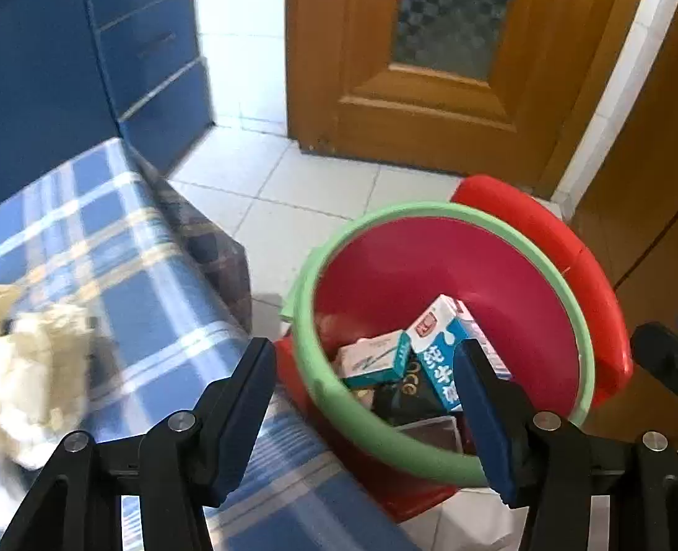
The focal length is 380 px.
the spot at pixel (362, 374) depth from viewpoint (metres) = 0.37
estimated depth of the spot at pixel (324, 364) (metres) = 0.22
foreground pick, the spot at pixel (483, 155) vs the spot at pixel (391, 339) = spot at pixel (391, 339)
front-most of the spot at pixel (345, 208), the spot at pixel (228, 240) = spot at pixel (228, 240)
